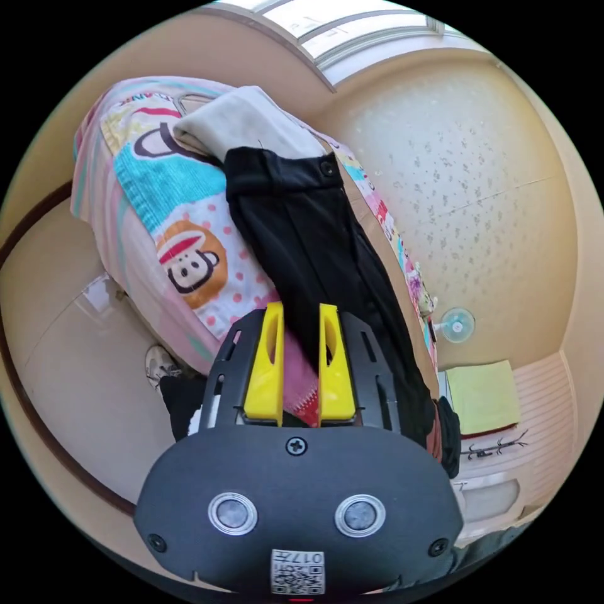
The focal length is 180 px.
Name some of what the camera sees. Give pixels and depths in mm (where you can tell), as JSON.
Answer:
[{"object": "beige garment", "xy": [251, 119]}, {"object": "black pants", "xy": [314, 239]}, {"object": "cartoon-print cover", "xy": [182, 207]}, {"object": "small fan", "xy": [457, 325], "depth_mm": 1558}, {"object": "shoe", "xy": [160, 365], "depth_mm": 554}]

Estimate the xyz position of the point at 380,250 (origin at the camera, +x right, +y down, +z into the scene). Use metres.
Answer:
(0.378, -0.296, 0.814)

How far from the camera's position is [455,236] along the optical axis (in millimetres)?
1371

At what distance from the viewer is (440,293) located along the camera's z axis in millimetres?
1788

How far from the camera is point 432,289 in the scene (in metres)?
1.82

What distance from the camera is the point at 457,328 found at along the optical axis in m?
1.57

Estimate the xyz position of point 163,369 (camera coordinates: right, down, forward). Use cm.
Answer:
(-57.4, 24.3, 55.2)

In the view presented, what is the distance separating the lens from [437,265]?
1.64 meters

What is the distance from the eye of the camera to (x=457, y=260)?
4.901ft

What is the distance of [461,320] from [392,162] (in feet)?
6.01

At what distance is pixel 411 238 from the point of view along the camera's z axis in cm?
163.6

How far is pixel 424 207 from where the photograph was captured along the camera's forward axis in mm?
1386
